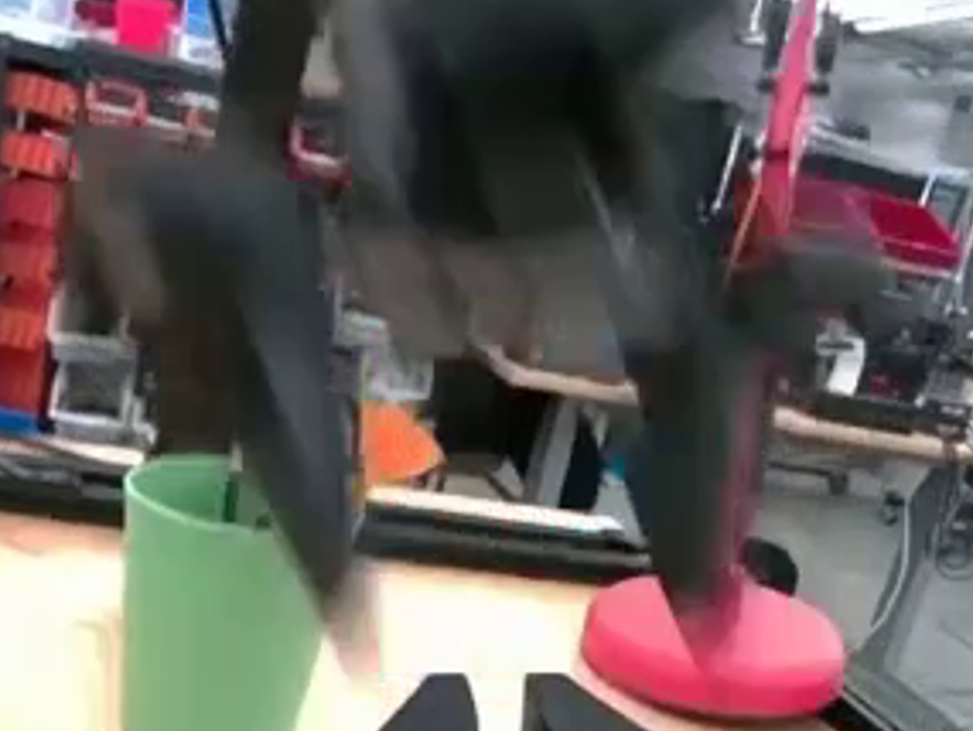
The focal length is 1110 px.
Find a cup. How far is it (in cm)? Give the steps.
Location: (216, 602)
Opposite edges: (124, 638), (319, 638)
Size in the image = 319 - 124 = 195 px
Actual size ≈ 6.9 cm
Depth = focal length * actual size / size in the image = 1110 * 6.9 / 195 = 39.3 cm
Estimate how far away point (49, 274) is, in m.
2.551
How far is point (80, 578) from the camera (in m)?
0.608
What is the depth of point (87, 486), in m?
0.700
